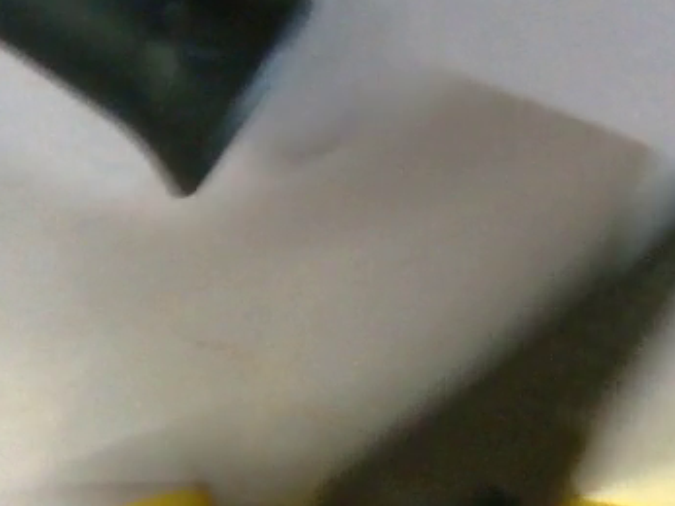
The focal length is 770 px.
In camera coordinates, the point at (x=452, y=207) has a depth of 2.4 inches.
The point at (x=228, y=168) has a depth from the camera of 2.4 inches.
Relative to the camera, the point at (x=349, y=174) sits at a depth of 2.4 inches.
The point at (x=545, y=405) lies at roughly 2.6 inches from the camera.
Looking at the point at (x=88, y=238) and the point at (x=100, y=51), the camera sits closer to the point at (x=100, y=51).
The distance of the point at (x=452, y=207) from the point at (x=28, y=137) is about 1.4 inches.
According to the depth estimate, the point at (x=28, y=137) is 2.5 inches from the camera.
